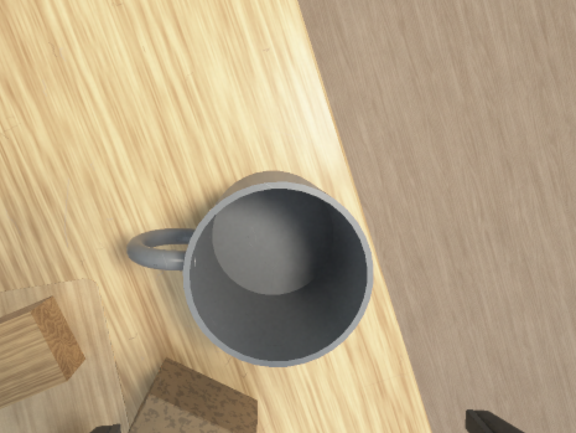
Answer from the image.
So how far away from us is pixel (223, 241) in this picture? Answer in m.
around 0.298 m

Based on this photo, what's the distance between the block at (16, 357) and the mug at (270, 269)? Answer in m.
around 0.166 m

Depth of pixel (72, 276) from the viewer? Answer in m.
around 0.299 m

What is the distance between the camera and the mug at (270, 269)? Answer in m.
around 0.303 m

